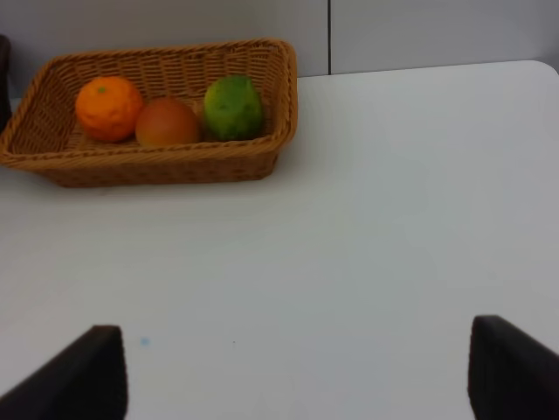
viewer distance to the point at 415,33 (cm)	62.8
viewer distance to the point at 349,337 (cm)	41.4
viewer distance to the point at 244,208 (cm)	52.2
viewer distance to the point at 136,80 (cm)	63.7
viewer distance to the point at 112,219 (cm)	52.9
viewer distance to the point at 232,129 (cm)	53.4
